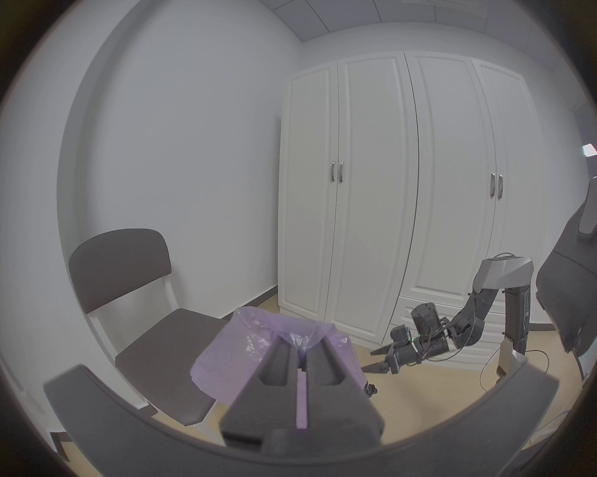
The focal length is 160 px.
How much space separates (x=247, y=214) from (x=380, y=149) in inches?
35.94

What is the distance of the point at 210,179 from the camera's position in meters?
0.82

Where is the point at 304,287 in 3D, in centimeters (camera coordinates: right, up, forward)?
(4.0, -32.5, 106.0)

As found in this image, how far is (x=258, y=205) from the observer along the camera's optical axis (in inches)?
46.58

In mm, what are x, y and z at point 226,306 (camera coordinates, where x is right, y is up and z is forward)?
(-509, -475, 1039)

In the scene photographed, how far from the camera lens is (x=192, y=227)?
782mm

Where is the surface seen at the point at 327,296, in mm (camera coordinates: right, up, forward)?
(182, -356, 975)

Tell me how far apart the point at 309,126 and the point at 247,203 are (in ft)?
2.12

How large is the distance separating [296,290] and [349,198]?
70.5cm

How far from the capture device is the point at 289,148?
0.94 metres

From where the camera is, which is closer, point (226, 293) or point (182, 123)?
point (182, 123)

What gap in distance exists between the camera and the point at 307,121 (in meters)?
0.83

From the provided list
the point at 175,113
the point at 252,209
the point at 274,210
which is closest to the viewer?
the point at 175,113

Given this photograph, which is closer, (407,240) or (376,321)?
(407,240)

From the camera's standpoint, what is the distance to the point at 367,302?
0.84 m

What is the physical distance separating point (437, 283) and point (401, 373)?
57.0 centimetres

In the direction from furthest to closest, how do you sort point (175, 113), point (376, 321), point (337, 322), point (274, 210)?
point (274, 210)
point (337, 322)
point (376, 321)
point (175, 113)

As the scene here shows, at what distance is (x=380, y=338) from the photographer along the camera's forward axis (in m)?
0.82

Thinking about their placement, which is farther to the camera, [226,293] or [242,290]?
[242,290]

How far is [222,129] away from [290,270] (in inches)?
40.02

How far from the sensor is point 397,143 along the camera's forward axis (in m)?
0.62

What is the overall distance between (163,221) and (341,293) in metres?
1.04

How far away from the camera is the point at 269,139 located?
1144 millimetres
